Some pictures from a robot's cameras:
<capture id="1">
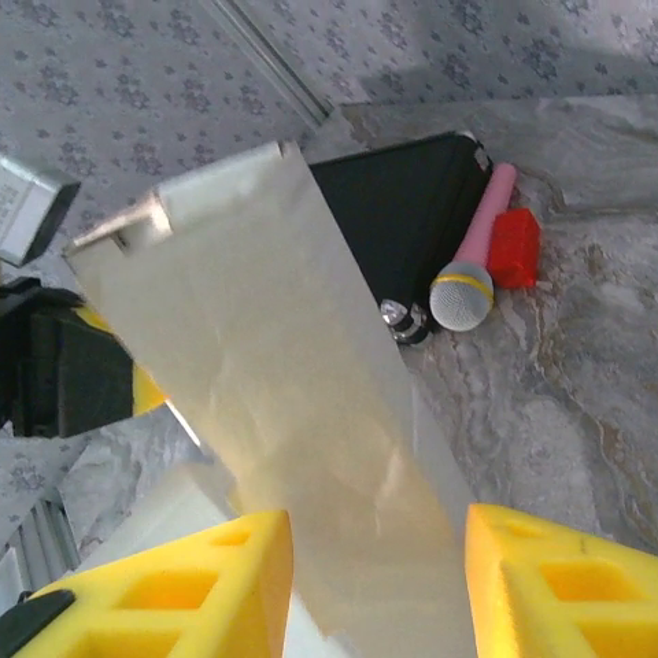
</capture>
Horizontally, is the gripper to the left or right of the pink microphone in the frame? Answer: left
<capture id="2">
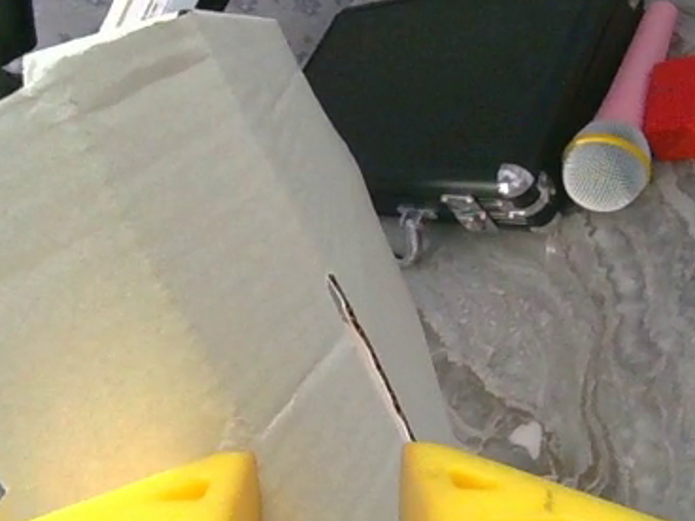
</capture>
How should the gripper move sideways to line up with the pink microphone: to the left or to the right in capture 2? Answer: right
